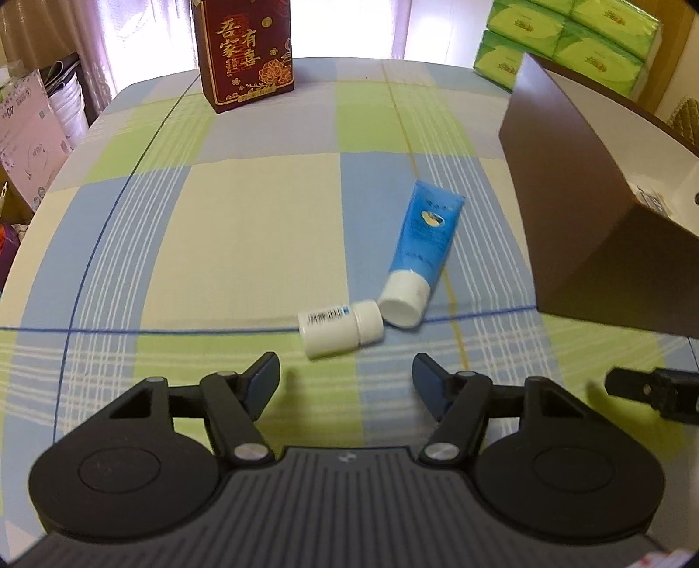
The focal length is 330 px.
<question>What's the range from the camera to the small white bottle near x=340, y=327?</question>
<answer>roughly 0.179 m</answer>
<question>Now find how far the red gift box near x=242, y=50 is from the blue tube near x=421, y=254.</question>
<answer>roughly 0.283 m</answer>
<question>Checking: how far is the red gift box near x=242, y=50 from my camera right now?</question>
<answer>roughly 0.267 m</answer>
